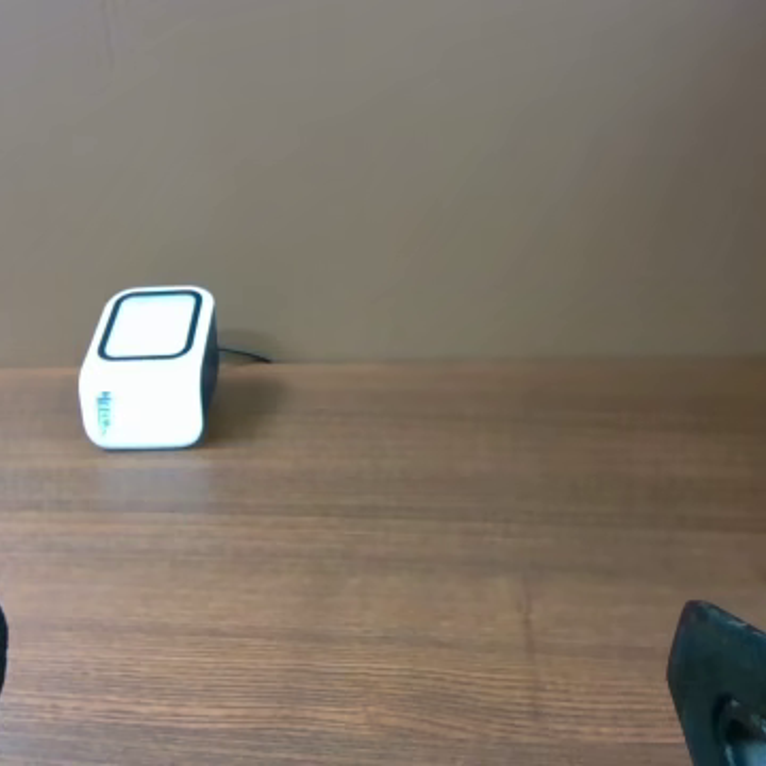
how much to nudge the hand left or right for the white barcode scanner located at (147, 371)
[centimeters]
13.9 to the left
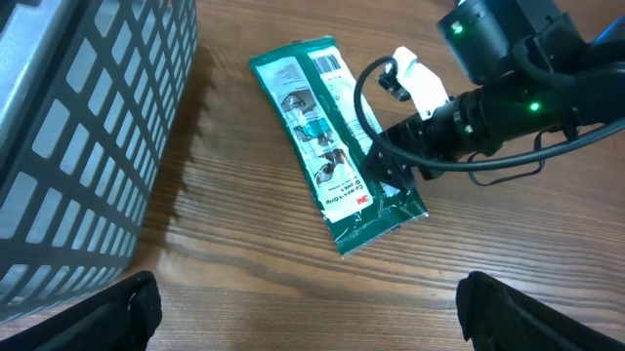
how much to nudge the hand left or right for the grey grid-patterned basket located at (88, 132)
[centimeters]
13.7 to the left
